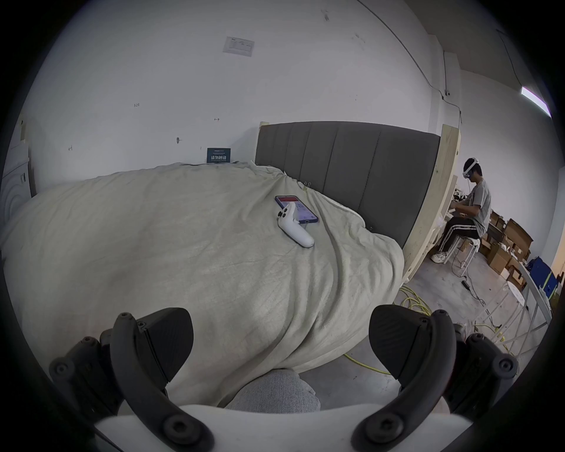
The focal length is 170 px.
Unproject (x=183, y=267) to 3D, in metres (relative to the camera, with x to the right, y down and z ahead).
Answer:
(-0.163, 0.066, 0.237)

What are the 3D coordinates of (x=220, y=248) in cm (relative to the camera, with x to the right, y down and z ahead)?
(-11.5, 4.1, 29.4)

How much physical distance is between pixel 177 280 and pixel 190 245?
8.8 centimetres

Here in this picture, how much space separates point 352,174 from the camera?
452 millimetres

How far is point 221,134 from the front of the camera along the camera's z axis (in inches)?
41.36

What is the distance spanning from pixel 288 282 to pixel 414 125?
2738mm

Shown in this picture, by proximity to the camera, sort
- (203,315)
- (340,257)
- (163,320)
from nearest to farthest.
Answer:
(163,320) < (203,315) < (340,257)

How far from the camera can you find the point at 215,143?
106.2cm

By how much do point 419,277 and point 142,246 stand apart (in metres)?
1.687

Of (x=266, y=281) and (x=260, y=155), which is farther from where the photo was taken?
(x=260, y=155)

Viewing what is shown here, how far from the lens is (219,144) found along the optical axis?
107.9 centimetres

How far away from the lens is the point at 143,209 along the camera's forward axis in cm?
35.8

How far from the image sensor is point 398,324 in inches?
2.40

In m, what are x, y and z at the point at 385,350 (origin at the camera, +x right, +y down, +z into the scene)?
(0.055, 0.066, 0.061)

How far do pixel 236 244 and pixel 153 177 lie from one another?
0.664 m

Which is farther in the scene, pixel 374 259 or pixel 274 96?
pixel 274 96

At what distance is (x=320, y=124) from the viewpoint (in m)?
0.545

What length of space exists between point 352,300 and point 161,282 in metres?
0.300

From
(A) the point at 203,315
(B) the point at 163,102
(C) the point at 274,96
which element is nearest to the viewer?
(A) the point at 203,315

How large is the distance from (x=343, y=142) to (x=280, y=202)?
0.280 meters

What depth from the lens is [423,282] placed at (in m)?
1.018

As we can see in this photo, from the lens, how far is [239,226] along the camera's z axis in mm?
370

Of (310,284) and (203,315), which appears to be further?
(310,284)
